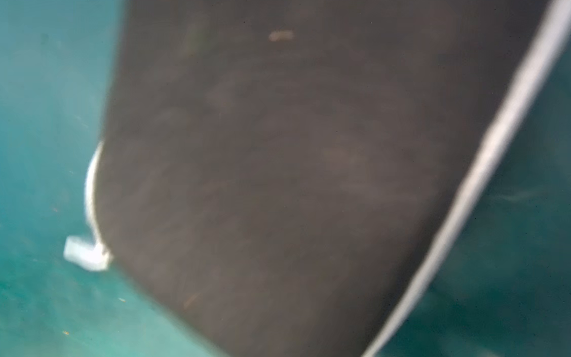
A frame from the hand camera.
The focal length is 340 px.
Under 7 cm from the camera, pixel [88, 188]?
nope

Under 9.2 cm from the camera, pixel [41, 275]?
nope

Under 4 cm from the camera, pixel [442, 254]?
nope

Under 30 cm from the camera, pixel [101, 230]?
yep

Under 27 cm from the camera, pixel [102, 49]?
yep

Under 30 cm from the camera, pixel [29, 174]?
yep

